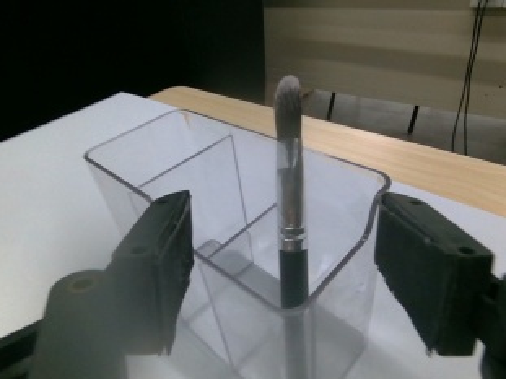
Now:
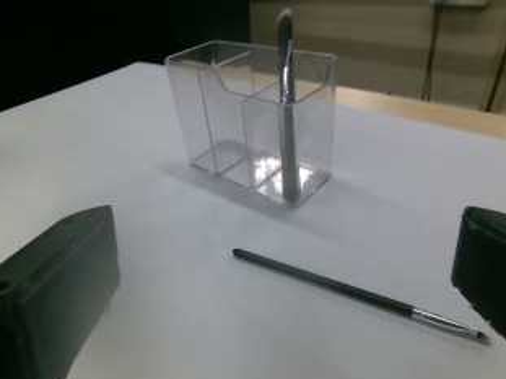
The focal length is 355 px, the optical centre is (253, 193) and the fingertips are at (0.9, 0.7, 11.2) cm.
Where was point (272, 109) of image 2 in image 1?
[268, 318]
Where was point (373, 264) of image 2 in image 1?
out of view
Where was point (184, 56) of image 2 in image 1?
[120, 143]
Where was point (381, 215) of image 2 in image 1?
out of view
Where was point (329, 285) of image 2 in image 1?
out of view
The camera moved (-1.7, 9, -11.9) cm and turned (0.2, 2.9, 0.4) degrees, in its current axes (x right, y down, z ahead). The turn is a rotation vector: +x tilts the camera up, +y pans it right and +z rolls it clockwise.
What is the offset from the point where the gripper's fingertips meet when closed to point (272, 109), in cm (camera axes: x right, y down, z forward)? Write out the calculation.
Same point in image 1: (268, 318)
Lens distortion: small
Without the rotation = (268, 318) rotated by (-0.2, -2.9, -0.4) degrees = (251, 319)
Parallax in y = 319 - 109 = 210 px
Pixels from centre = 319 - 193 = 126 px
Depth = (focal length * move down - pixels from centre * move ahead) / parallax = (355 * 9 - 126 * (-11.9)) / 210 = (3195 - (-1499.4)) / 210 = 4694.4 / 210 = 22.4 cm
Right of the camera = (x - centre x) * depth / focal length = (272 - 253) * 22.4 / 355 = 1.2 cm
Down from the camera = (y - centre y) * depth / focal length = (109 - 193) * 22.4 / 355 = -5.3 cm
Offset = (right, down, depth) - fingertips = (1.2, -5.3, 22.4) - (0.9, 0.7, 11.2) = (0.3, -6.0, 11.2) cm
If I closed now, would that point be between the fingertips? no
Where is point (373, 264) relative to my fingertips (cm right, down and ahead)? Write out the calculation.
Same point in image 1: out of view, so can't triangulate
Estimated depth ≈ 22.1 cm
Right of the camera = (x - centre x) * depth / focal length = (373 - 253) * 22.1 / 355 = 7.5 cm
Down from the camera = (y - centre y) * depth / focal length = (264 - 193) * 22.1 / 355 = 4.4 cm
Offset = (right, down, depth) - fingertips = (7.5, 4.4, 22.1) - (0.9, 0.7, 11.2) = (6.6, 3.7, 10.9) cm
If I closed now, would that point be between the fingertips? no
